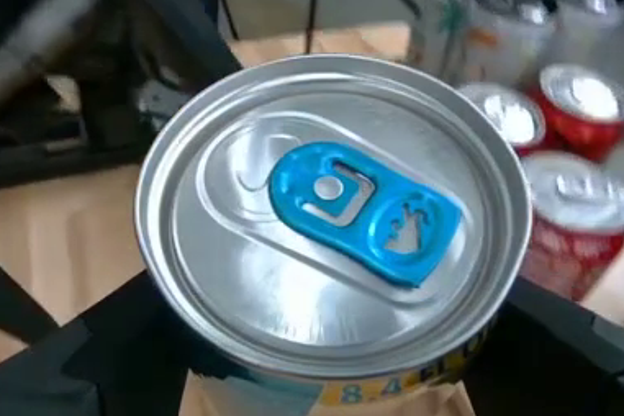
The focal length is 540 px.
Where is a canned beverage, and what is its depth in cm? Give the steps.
Pixel: (506, 36)
Edge pixels: (469, 27), (542, 52)
Span in pixels = sqrt((542 - 469)**2 + (52 - 27)**2) = 77 px
Physical span ~ 4.9 cm
Distance = focal length * physical span / span in pixels = 540 * 4.9 / 77 = 34.4 cm
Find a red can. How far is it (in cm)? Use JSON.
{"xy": [580, 197], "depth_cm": 25.7}
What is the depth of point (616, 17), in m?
0.35
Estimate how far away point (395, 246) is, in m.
0.07
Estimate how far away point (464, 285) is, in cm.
6.8
